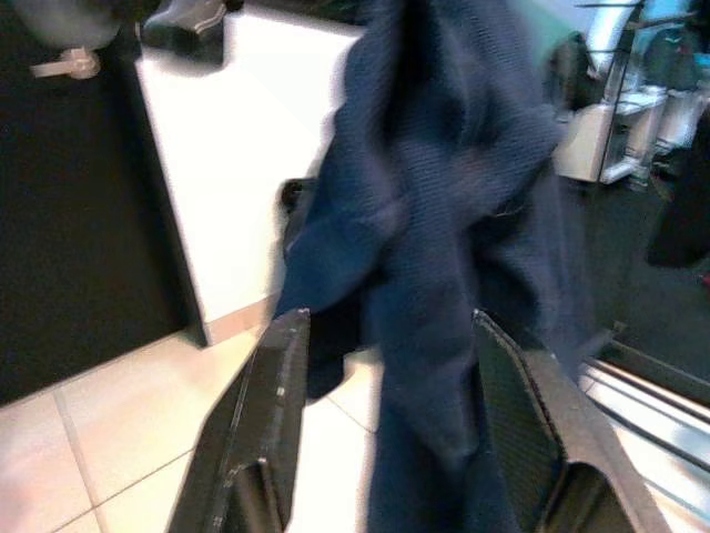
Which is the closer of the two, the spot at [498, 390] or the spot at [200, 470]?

the spot at [200, 470]

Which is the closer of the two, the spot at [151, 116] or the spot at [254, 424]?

the spot at [254, 424]

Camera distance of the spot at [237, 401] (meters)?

approximately 0.079 metres

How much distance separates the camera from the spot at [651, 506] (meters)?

approximately 0.064 metres

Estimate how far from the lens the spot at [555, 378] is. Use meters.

approximately 0.081 metres

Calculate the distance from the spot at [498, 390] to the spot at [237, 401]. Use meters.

approximately 0.051 metres

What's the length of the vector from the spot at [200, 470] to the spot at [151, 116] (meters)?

approximately 1.043 metres

